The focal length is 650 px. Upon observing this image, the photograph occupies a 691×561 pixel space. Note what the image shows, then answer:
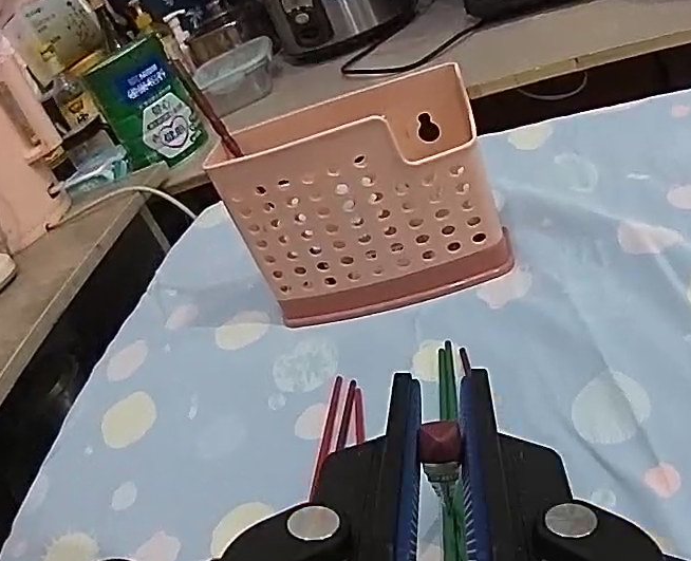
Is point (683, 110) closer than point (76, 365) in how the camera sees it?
Yes

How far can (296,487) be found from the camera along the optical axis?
0.382m

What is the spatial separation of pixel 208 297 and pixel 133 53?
0.445 meters

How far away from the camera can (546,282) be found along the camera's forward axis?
433 millimetres

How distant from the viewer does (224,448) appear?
43.3 centimetres

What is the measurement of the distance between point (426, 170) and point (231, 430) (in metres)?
0.221

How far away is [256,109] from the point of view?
0.995 metres

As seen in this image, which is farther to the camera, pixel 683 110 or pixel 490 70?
pixel 490 70

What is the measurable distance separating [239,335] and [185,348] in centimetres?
5.3

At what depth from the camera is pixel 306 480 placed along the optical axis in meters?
0.383

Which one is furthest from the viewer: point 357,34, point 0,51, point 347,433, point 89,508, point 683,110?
point 0,51

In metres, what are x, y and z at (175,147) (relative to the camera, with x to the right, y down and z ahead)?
(-0.249, -0.188, 0.917)

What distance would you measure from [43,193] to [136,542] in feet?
2.060

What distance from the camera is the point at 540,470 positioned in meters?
0.091

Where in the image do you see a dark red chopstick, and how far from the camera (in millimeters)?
[441,440], 116 millimeters

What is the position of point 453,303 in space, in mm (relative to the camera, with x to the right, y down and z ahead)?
(75, 16, 454)

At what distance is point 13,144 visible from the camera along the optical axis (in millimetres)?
823

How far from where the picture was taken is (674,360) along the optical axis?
0.331 metres
